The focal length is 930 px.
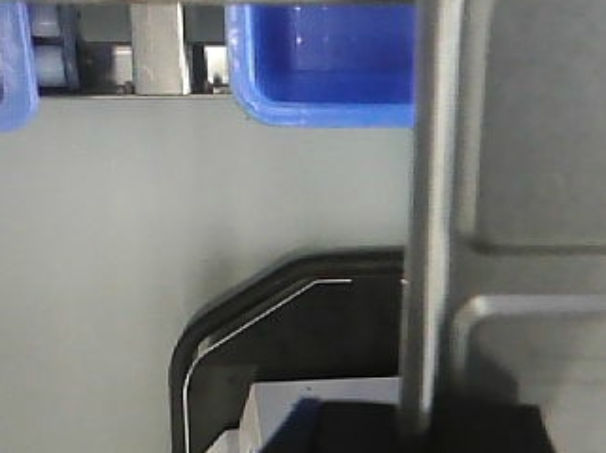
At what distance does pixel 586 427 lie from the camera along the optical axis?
12.1 cm

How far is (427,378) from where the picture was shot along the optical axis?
116 millimetres

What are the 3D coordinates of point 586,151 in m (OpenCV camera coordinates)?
(0.034, -0.009, 0.110)

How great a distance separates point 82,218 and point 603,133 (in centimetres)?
88.6

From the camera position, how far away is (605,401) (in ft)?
0.39

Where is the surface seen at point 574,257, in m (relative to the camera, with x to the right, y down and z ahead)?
(0.034, 0.004, 0.113)

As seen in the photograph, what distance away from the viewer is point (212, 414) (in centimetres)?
93.2

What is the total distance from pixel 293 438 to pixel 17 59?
0.57 metres

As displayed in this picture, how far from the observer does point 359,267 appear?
3.086 feet

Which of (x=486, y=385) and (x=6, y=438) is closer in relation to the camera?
(x=486, y=385)

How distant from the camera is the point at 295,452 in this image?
10.4cm

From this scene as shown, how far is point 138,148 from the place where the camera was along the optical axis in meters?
0.99

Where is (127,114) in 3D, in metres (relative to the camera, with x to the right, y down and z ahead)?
(-0.184, -0.118, 1.012)

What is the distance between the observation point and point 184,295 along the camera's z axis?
97.3 cm

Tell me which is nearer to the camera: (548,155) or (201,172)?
(548,155)

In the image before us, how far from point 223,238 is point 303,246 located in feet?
0.30

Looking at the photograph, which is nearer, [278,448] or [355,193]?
[278,448]

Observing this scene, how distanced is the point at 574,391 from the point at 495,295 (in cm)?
1.8

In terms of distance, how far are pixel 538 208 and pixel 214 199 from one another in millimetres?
864

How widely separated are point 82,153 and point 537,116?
0.90m

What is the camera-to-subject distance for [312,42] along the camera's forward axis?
0.74 meters
